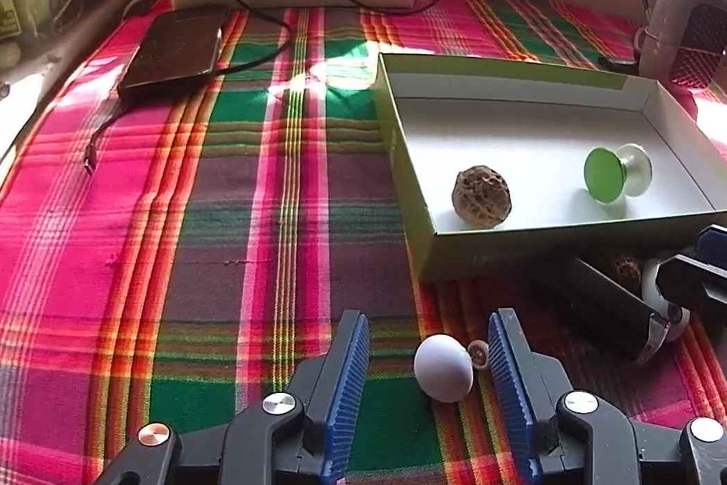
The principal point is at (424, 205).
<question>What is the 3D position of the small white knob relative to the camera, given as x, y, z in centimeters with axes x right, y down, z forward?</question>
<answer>[0.6, 5.4, 14.2]</answer>
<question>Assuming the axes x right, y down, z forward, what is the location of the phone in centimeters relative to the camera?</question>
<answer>[-19.0, -11.9, 26.6]</answer>
